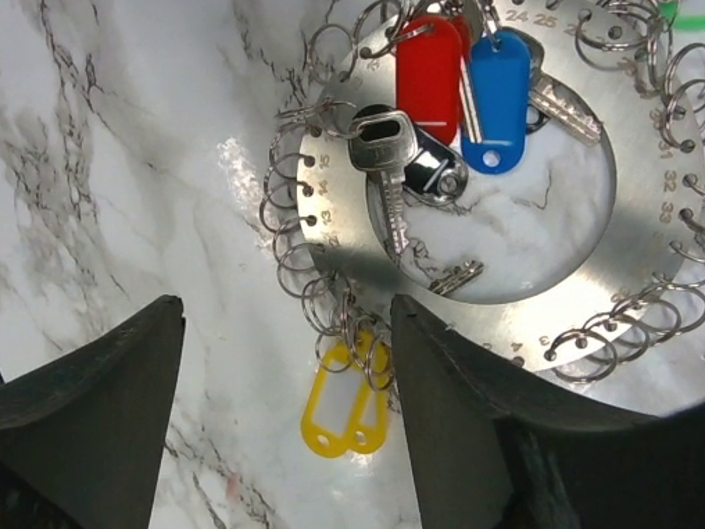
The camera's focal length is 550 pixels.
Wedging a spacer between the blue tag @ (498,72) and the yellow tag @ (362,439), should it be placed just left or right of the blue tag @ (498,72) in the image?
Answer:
left
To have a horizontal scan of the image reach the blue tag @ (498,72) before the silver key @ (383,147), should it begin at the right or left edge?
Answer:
right
